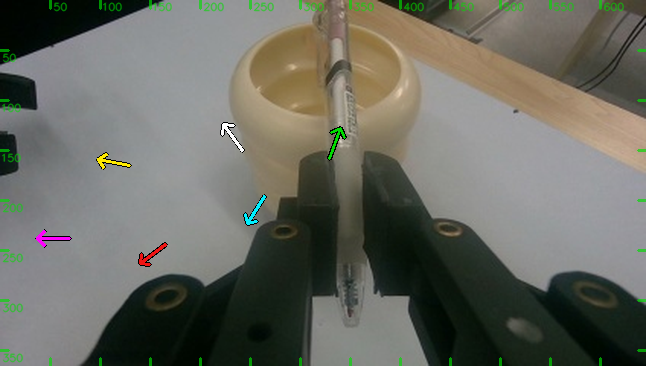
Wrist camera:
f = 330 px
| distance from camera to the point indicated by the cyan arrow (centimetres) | 23.1 |
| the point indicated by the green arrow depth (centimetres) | 10.9 |
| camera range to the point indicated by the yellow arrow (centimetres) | 26.3 |
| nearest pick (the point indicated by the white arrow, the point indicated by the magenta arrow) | point indicated by the magenta arrow |
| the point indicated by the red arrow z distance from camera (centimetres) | 21.4 |
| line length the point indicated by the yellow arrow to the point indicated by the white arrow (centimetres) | 10.1 |
